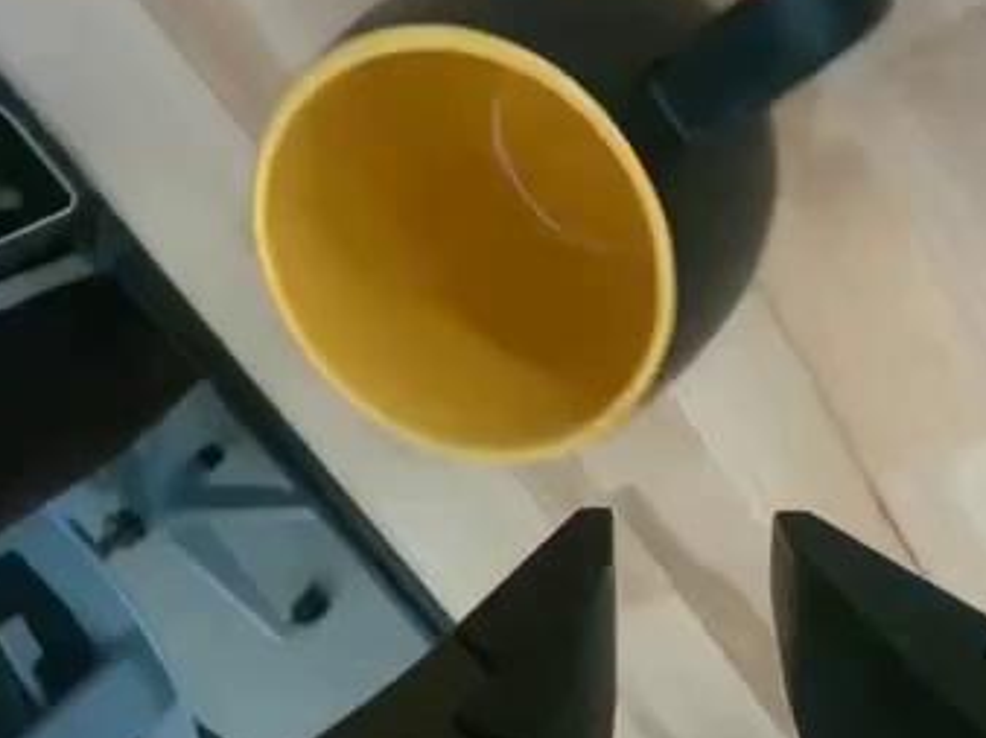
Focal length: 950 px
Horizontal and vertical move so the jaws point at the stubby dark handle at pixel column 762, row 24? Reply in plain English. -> Slide 1.2 centimeters right and 5.7 centimeters up.
